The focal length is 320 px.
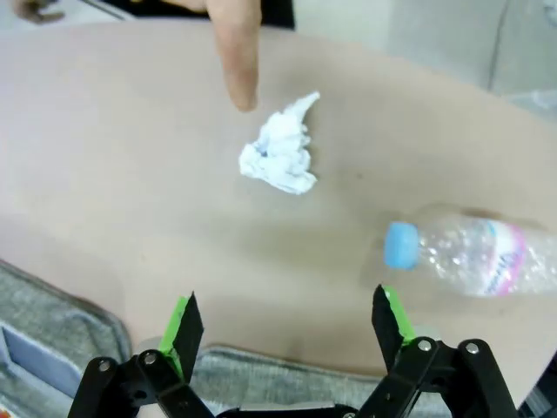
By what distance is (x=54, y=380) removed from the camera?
33.7 cm

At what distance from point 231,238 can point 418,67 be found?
0.200 m

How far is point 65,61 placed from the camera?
0.233 metres

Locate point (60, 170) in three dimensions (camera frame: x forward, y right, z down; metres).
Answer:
(0.260, -0.210, -0.049)

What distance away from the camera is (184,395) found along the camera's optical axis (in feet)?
0.265

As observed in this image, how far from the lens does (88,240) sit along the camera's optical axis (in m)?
0.274

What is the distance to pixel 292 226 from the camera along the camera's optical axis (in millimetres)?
246

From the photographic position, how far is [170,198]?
0.253 meters

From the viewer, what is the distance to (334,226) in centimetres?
24.3

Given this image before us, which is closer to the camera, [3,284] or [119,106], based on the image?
[119,106]

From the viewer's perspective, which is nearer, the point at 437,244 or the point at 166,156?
the point at 437,244

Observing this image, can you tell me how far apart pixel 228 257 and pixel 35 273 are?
0.249 metres

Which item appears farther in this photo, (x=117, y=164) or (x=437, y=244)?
(x=117, y=164)

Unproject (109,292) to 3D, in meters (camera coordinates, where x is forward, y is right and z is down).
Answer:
(0.285, -0.167, 0.072)

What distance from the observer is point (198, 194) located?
0.249 meters

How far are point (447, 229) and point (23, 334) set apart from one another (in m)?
0.372

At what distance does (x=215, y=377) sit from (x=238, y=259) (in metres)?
0.103
